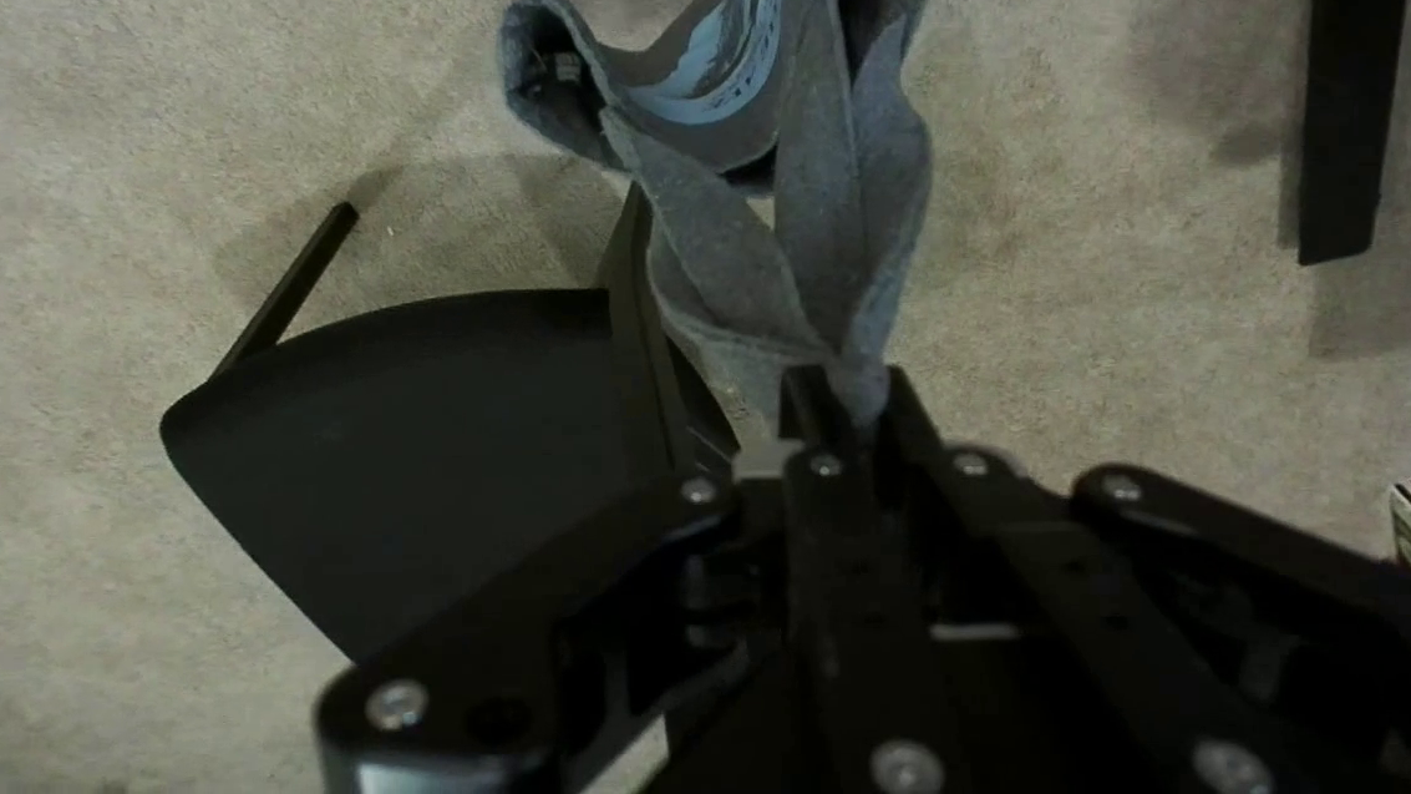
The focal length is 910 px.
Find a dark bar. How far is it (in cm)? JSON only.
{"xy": [1354, 72], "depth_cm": 99.0}
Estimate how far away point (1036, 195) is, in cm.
111.7
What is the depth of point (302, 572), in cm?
81.0
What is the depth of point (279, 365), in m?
0.722
